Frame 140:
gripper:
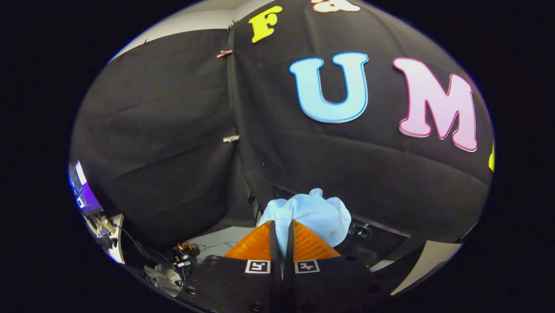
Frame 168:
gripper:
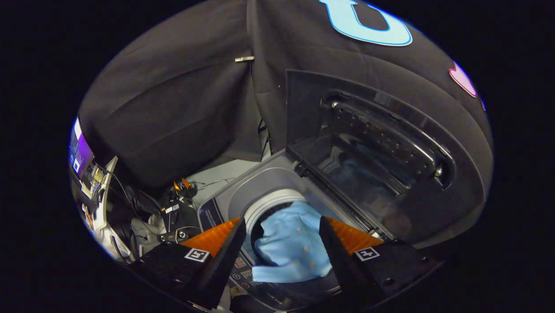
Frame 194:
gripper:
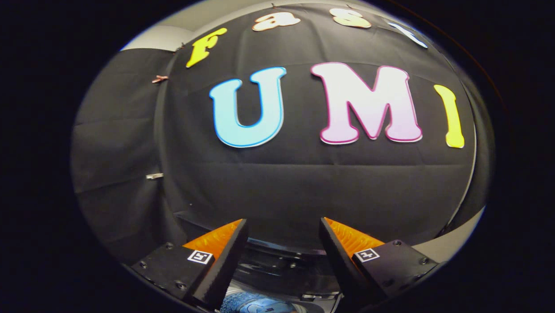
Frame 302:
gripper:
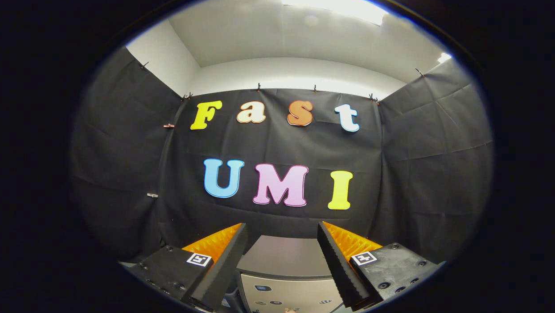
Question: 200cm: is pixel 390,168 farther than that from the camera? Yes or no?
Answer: no

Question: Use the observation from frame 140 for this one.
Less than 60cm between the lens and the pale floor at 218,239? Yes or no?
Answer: no

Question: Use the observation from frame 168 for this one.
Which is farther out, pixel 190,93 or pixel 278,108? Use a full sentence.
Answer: Looking at pixel 190,93 and pixel 278,108, the one further back is pixel 278,108.

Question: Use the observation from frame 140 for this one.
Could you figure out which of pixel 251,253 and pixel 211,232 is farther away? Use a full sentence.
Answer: Seen from the camera, of pixel 251,253 and pixel 211,232 the further one is pixel 211,232.

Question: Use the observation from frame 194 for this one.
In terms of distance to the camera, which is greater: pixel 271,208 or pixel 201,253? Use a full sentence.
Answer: Seen from the camera, of pixel 271,208 and pixel 201,253 the further one is pixel 271,208.

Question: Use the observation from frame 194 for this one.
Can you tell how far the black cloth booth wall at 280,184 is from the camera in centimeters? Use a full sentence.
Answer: The camera sees the black cloth booth wall at 280,184 at a depth of 50.1cm.

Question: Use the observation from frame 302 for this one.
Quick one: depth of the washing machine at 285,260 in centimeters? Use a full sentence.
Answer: The distance between the lens and the washing machine at 285,260 is 34.9cm.

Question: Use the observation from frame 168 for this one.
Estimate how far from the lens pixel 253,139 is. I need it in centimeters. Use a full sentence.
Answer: Along the camera's viewing axis, pixel 253,139 is 111.5cm out.

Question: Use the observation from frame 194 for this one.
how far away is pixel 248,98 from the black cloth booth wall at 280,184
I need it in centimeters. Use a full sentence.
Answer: The segment joining the black cloth booth wall at 280,184 and pixel 248,98 has a length of 37.9cm.

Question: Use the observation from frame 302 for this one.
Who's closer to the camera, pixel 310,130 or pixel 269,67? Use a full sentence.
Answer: The nearer to the camera, of pixel 310,130 and pixel 269,67, is pixel 310,130.

